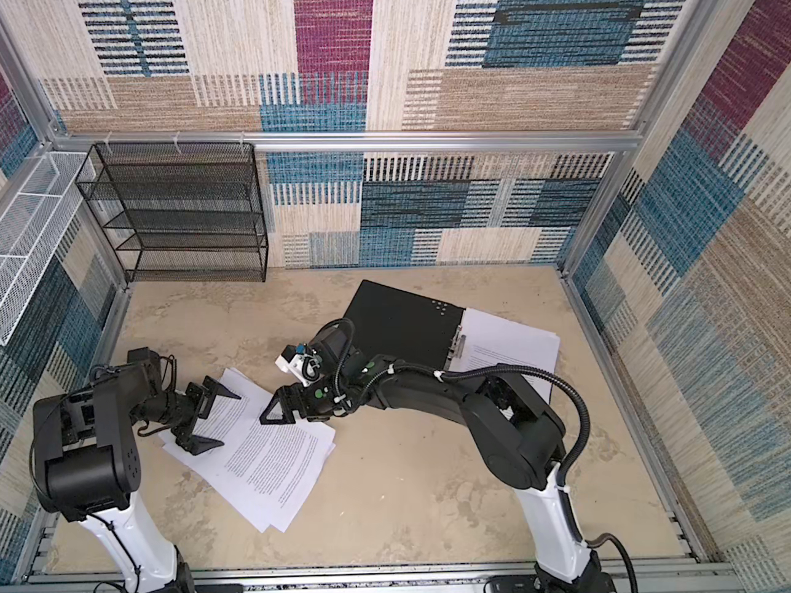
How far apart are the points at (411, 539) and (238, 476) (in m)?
0.336
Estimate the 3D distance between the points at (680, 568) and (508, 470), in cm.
53.5
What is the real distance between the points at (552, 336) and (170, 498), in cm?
89.8
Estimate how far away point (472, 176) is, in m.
1.074
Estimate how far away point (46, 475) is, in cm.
49.3
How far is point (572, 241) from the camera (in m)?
1.209
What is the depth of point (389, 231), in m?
1.190
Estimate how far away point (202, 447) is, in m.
0.873
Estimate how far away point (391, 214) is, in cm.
114.9
